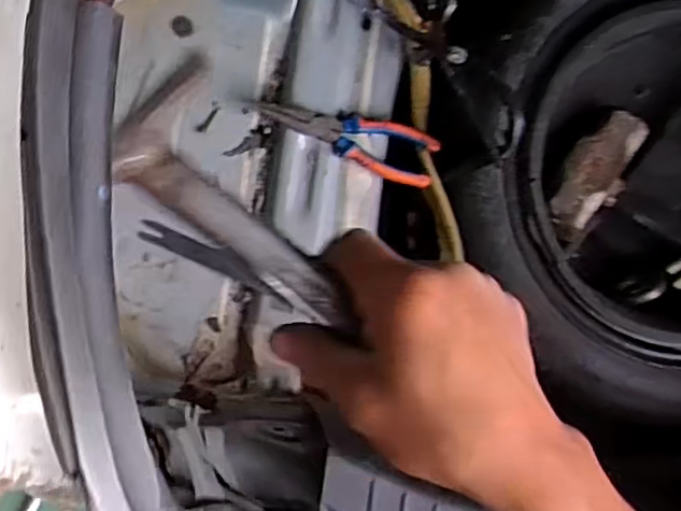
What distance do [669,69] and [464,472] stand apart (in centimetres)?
79.0

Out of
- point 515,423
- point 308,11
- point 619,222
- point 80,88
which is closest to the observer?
point 80,88

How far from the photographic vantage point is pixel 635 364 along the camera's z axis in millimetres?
746

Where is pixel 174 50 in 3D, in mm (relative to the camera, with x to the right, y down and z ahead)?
(-170, -211, 720)

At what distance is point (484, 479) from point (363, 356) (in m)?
0.07

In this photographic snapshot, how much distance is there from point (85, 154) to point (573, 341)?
650mm

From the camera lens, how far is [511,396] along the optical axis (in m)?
0.27

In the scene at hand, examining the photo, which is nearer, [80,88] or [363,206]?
[80,88]

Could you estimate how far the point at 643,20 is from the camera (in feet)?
2.66

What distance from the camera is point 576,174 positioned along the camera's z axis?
808 millimetres

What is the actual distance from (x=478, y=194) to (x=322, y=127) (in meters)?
0.18

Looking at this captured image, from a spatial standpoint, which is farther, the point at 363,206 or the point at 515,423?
the point at 363,206

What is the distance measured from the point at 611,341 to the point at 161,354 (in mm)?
475

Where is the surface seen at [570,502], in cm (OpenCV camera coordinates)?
(8.9, 9.5, 26.6)

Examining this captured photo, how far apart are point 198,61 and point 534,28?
59.9 cm

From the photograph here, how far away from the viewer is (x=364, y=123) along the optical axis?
0.74 metres

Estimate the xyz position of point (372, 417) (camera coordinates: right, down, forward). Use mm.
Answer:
(13, 65, 276)

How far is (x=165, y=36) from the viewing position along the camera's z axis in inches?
28.58

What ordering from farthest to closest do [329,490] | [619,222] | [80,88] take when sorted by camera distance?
[619,222] > [329,490] > [80,88]

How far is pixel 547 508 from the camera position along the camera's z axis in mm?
262

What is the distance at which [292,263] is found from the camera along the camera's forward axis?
0.31 meters

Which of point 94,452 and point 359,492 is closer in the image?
point 94,452

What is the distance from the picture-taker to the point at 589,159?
81.2 centimetres
